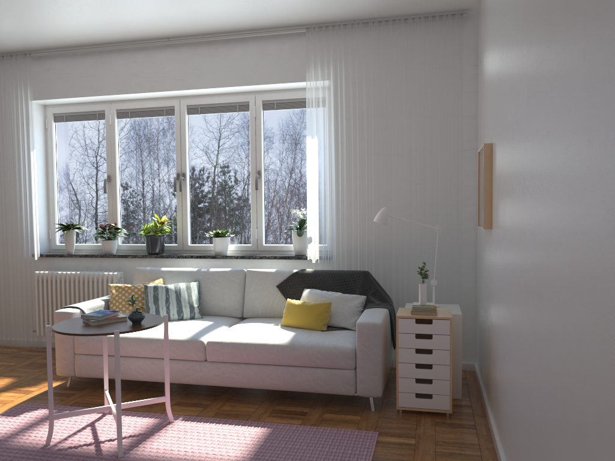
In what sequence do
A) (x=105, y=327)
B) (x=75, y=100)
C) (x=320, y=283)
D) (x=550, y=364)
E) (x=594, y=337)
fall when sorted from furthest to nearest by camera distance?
(x=75, y=100) → (x=320, y=283) → (x=105, y=327) → (x=550, y=364) → (x=594, y=337)

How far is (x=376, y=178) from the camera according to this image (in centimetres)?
442

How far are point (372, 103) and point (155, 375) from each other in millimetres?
2718

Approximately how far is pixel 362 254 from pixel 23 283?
3.38m

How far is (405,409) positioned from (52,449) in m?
2.10

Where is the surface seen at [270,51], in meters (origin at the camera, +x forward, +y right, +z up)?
(4.66, -0.32, 1.65)

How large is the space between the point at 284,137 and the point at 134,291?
75.2 inches

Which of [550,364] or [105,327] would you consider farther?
[105,327]

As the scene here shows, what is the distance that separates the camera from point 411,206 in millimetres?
4367

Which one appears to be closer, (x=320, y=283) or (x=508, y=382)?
(x=508, y=382)

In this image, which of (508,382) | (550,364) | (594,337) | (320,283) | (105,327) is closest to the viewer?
(594,337)

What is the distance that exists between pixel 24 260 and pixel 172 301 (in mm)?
2014

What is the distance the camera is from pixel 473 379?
13.6ft

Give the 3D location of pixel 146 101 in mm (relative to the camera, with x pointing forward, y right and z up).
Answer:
(5206, -1577, 1351)

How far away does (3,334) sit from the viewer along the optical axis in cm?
535

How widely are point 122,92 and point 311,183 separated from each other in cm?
204

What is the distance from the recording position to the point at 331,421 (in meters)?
3.33

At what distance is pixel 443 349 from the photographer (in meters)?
3.36

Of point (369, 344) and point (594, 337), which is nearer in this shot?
point (594, 337)

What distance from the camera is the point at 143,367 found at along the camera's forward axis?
3811 mm

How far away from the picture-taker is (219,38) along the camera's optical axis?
4.69 metres

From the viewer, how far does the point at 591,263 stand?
1210mm

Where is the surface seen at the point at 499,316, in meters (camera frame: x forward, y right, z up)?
(2.86, 1.04, -0.41)
